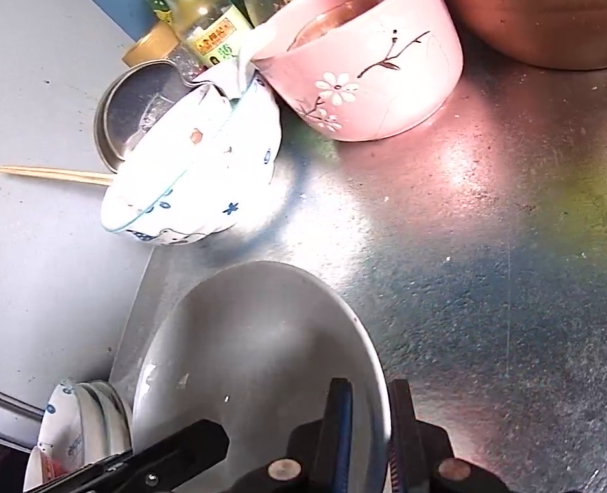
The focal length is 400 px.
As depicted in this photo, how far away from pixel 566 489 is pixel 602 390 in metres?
0.05

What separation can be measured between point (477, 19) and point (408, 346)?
234 mm

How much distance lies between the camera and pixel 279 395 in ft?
0.50

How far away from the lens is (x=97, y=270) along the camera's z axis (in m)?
0.43

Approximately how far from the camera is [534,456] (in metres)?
0.13

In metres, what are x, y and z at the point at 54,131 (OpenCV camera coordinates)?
(-0.303, -0.146, 0.400)

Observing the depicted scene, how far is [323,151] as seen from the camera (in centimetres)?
33.9

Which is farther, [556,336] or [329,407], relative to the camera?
[556,336]

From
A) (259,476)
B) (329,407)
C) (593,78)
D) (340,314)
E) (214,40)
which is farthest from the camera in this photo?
(214,40)

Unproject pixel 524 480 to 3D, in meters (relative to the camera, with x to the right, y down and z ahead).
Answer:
(0.092, 0.098, 0.129)

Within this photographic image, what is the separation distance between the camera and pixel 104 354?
1.385 feet

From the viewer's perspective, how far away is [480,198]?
22.1 cm

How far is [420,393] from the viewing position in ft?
0.59

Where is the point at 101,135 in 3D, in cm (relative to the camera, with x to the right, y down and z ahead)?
(-20.5, -11.5, 35.6)

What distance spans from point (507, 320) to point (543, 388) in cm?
4.0

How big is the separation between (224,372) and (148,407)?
0.04m

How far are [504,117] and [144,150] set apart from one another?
313mm

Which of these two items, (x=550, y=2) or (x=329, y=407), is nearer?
(x=329, y=407)

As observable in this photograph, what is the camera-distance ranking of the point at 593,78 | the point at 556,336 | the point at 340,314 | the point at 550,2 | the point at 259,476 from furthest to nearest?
the point at 593,78 > the point at 550,2 > the point at 556,336 > the point at 340,314 > the point at 259,476

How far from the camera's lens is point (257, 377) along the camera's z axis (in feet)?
0.52

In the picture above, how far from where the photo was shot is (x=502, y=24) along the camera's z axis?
224mm

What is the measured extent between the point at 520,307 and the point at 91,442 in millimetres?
281

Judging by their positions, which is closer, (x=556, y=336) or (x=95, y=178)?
(x=556, y=336)
